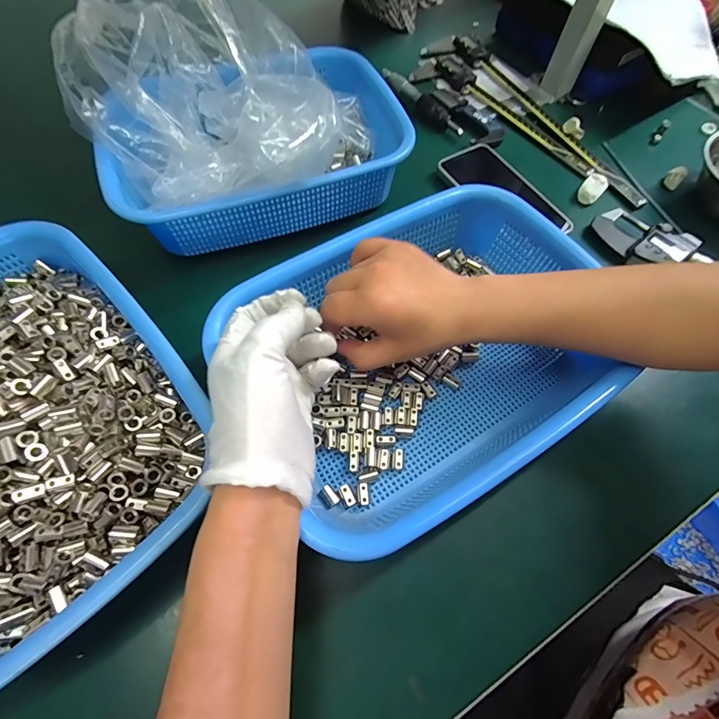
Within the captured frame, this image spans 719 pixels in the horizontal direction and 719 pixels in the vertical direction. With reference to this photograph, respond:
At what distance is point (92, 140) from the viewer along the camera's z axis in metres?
0.336

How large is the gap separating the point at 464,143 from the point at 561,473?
40.5 centimetres

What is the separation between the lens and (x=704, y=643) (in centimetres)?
20.1

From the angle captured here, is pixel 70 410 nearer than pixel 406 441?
Yes

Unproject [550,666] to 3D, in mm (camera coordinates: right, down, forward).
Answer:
(160, 258, 314)

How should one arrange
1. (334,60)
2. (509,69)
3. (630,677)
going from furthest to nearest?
(509,69)
(334,60)
(630,677)

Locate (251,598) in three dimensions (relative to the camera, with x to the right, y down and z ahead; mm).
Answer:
(-48, 105, 164)

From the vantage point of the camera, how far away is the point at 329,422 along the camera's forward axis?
0.291 m

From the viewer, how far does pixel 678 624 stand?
21.7 centimetres

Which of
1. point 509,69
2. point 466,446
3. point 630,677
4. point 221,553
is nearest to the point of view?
point 221,553

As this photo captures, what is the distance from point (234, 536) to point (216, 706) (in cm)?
6.9

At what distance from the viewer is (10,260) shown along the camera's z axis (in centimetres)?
30.6

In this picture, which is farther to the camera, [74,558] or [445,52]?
[445,52]

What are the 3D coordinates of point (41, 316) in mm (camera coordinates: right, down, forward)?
(-230, -31, 271)

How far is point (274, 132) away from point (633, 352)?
0.307 metres

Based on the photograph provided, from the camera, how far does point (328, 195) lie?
0.357 meters

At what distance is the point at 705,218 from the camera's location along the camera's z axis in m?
0.423

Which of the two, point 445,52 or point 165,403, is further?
point 445,52

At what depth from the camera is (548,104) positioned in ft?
1.661

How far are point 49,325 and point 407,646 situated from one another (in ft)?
1.081

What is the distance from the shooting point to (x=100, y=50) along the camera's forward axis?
333mm

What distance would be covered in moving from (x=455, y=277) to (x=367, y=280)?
0.213 feet

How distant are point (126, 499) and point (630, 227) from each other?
0.513 metres
